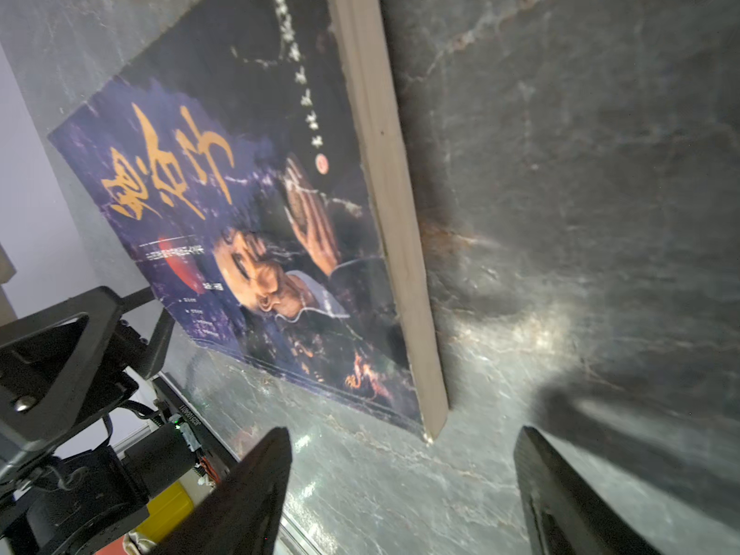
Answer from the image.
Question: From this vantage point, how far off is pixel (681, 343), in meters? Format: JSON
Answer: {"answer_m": 0.062}

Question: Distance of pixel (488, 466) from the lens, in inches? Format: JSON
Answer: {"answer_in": 4.5}

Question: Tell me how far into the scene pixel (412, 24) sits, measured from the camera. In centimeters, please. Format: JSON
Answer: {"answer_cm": 7.6}

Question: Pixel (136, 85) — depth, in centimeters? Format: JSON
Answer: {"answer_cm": 12.2}

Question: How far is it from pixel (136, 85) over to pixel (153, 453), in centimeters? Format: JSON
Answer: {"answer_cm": 40.6}

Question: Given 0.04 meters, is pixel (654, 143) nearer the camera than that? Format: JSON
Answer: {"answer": false}

